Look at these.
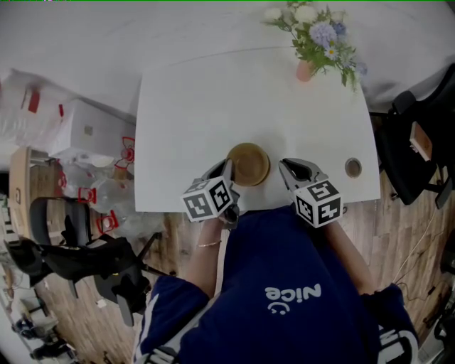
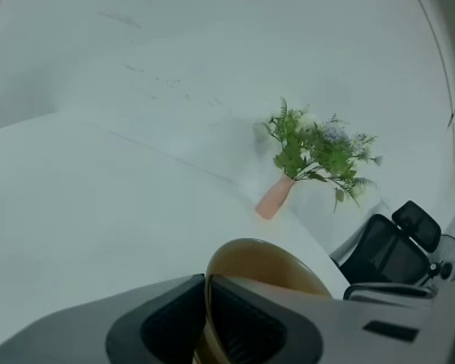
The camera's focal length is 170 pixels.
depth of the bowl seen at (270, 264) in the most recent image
14.7 cm
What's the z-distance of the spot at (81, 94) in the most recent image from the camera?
35.0 cm
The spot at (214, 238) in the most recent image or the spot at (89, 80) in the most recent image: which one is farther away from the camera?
The spot at (89, 80) in the most recent image
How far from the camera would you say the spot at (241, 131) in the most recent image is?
52.4 cm
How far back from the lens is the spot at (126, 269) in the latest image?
15.4 cm
